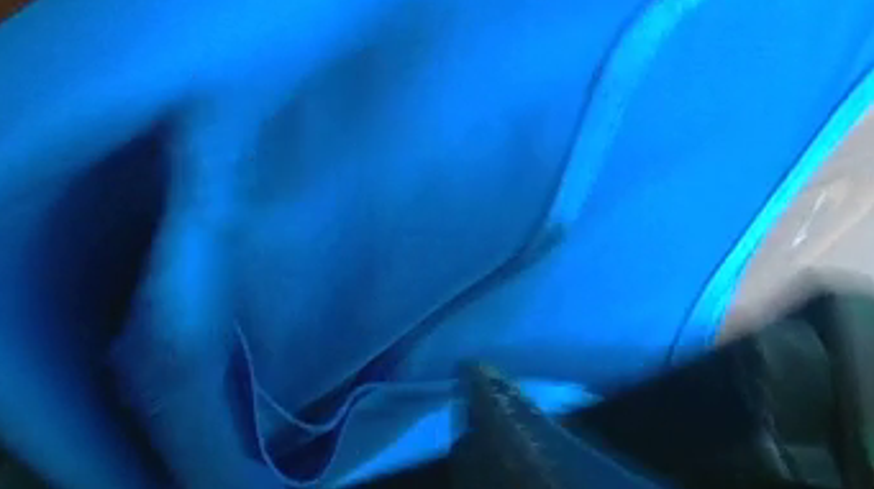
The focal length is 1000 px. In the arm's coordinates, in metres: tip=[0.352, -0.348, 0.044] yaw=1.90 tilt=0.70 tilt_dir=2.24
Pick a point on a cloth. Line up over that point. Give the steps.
Cloth: at (478, 80)
Where the gripper would land: (238, 339)
Gap right in the image ≈ 0.063 m
Gap up in the image ≈ 0.019 m
Image right, in the arm's axes = (cos(yaw), sin(yaw)) = (cos(1.90), sin(1.90)) = (-0.323, 0.946)
Image up, in the arm's axes = (-sin(yaw), cos(yaw)) = (-0.946, -0.323)
Move = gap right * image right + gap up * image up = 0.063 * (-0.323, 0.946) + 0.019 * (-0.946, -0.323) = (-0.038, 0.053) m
Goal = tip + move = (0.352, -0.348) + (-0.038, 0.053) = (0.314, -0.295) m
Length of the move = sqrt((-0.038)^2 + 0.053^2) = 0.065 m
Already lined up (within 0.02 m)? 0.065 >= 0.02, so no
